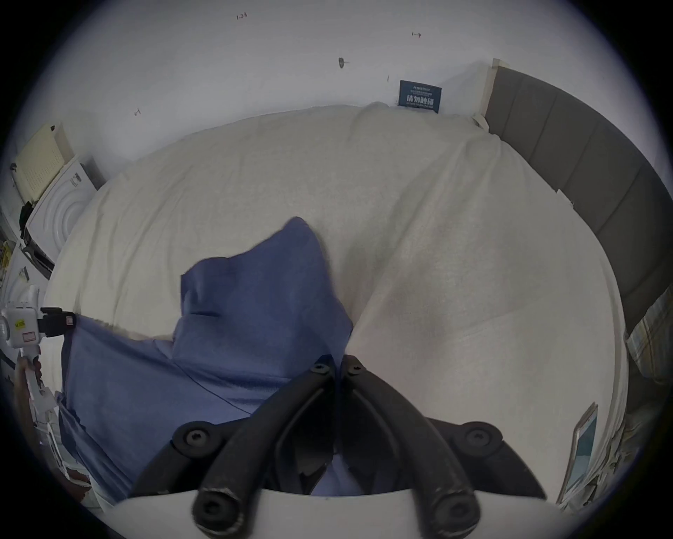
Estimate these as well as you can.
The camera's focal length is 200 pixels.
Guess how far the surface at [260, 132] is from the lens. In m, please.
0.425 m, roughly.
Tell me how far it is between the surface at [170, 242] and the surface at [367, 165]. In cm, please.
Roughly 32.3 cm in a straight line.
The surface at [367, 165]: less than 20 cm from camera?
No
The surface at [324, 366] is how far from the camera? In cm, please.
Maybe 9.3 cm.
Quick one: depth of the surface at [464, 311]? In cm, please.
It's about 15.9 cm away.
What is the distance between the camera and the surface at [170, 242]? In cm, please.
Depth: 22.4 cm.
